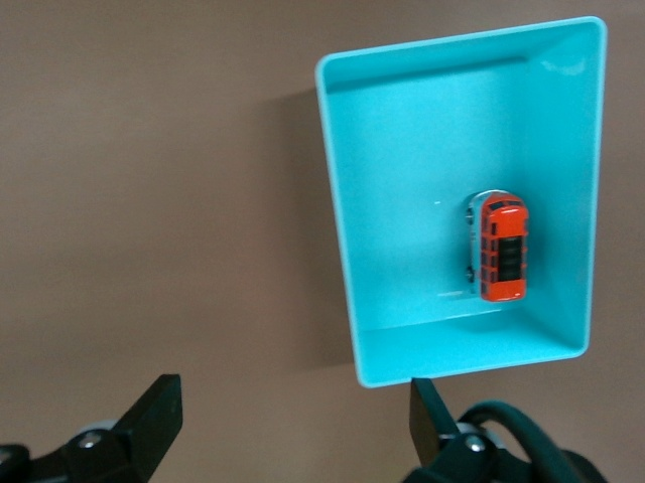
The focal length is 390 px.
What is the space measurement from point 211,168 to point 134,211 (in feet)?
0.336

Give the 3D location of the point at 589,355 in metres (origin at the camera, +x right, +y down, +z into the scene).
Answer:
(0.352, 0.150, 0.514)

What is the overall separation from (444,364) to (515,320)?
118mm

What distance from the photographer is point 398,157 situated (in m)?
0.435

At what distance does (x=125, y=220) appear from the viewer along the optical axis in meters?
0.444

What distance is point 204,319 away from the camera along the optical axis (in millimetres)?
480

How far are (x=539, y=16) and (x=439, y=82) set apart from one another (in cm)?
12.1

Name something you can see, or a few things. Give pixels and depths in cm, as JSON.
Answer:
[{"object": "bus", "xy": [501, 248], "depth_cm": 41.3}, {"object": "box", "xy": [403, 172], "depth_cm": 44.0}]

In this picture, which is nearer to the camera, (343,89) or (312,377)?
(343,89)

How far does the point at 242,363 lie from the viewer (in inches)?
19.62

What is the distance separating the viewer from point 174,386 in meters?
0.145

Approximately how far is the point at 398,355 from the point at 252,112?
314 millimetres

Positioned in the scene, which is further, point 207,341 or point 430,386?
point 207,341

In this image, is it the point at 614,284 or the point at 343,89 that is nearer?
the point at 343,89

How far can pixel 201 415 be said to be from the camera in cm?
51.6

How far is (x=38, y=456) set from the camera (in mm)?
523

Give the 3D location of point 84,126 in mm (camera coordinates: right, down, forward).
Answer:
(-259, -126, 416)

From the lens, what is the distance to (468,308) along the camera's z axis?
48.8cm
